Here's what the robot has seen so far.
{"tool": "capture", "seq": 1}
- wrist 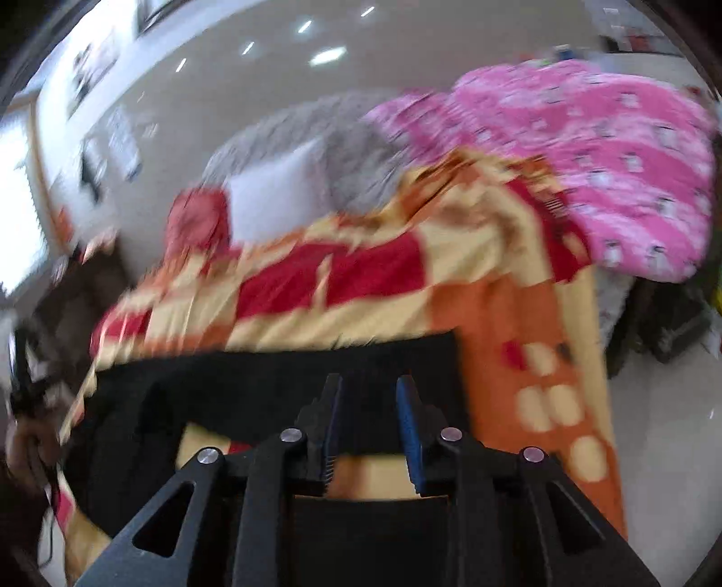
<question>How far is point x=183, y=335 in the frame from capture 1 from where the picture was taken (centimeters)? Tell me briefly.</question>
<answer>Depth: 35.7 cm.</answer>
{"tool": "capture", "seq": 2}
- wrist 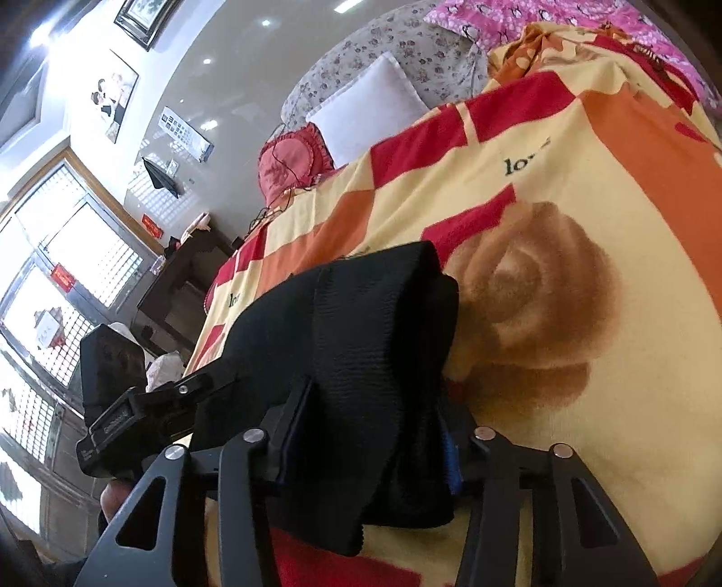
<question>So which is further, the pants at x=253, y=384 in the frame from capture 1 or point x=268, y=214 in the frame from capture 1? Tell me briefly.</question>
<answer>Farther: point x=268, y=214 in the frame from capture 1</answer>
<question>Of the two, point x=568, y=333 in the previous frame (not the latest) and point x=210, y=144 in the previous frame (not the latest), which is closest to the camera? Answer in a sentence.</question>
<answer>Point x=568, y=333 in the previous frame (not the latest) is nearer the lens.</answer>
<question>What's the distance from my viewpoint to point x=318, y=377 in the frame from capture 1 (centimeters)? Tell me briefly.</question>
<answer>25.0 cm or so.</answer>
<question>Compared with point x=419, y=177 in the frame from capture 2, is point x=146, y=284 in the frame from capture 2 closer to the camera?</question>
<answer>No</answer>
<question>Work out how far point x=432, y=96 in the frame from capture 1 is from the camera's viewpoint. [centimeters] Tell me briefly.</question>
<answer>Around 75.5 cm.</answer>
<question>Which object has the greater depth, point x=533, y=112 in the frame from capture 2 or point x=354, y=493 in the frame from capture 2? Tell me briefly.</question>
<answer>Farther: point x=533, y=112 in the frame from capture 2</answer>
